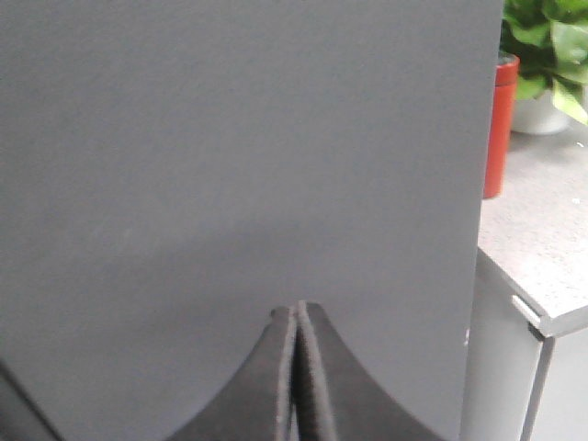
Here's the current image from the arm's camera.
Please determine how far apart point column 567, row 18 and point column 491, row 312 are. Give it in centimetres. 45.0 centimetres
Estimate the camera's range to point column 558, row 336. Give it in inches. 20.4 inches
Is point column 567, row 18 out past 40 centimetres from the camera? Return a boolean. True
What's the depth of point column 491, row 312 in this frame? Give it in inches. 24.2 inches
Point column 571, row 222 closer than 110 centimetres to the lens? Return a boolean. True
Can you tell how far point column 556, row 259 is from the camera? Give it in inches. 24.0 inches
